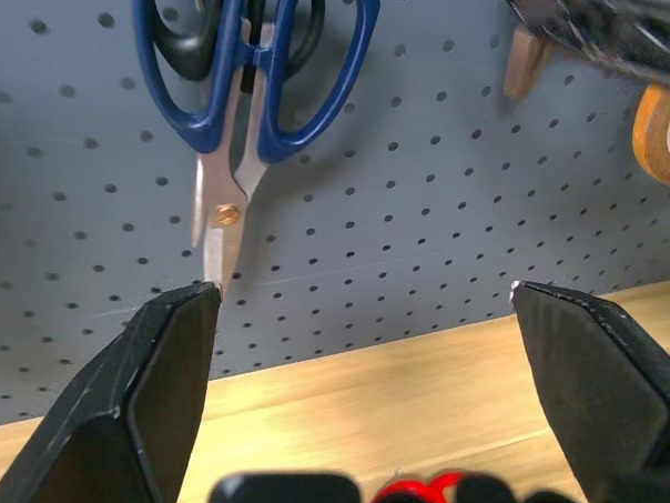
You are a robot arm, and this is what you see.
<question>So how far away from us is the spot at pixel (4, 91) in this picture? In cm, please. Number only.</question>
<answer>18</answer>
<question>What distance is the spot at pixel (496, 161) from the camera at? In cm, please. Number only.</question>
<answer>26</answer>
<question>Next, the distance between the spot at pixel (497, 410) and the spot at pixel (496, 161). In cm, please. Number only.</question>
<answer>18</answer>
<question>How far off is the spot at pixel (171, 42) from the spot at pixel (375, 339)? In cm, please. Number only.</question>
<answer>26</answer>
<question>depth from camera for the spot at pixel (375, 339)
In cm, please. Number only.</question>
<answer>35</answer>
<question>Is the spot at pixel (448, 102) less than 50 cm from the camera? Answer yes or no.</question>
<answer>Yes.</answer>
<question>How far into the scene is the spot at pixel (497, 410), counting from the camera? In cm, please. Number only.</question>
<answer>32</answer>
<question>which of the spot at pixel (399, 366) and the spot at pixel (171, 42) does the camera see from farther away</question>
<answer>spot at pixel (399, 366)</answer>
